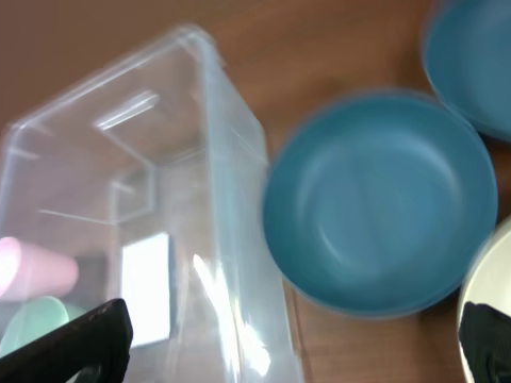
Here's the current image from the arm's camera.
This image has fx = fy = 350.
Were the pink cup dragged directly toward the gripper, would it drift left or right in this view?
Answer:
Right.
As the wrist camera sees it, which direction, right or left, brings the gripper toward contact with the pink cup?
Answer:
Left.
